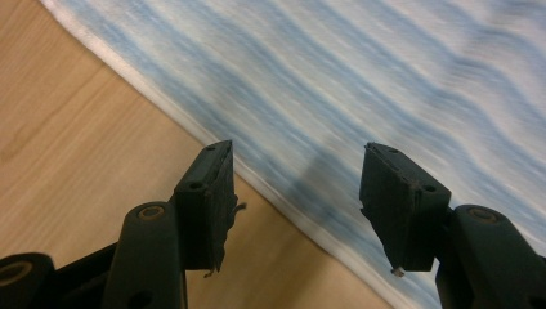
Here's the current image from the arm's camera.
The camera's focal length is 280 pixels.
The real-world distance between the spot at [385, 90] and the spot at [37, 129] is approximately 175 millimeters.
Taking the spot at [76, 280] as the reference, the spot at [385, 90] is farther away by 73 millimeters.
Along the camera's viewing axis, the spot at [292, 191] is 133 millimeters out.
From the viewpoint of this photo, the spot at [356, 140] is 134 millimeters away.
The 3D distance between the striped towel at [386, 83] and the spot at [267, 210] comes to 84 millimeters.
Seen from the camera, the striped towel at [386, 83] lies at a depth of 135 millimeters.
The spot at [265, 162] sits 134 millimeters from the camera.
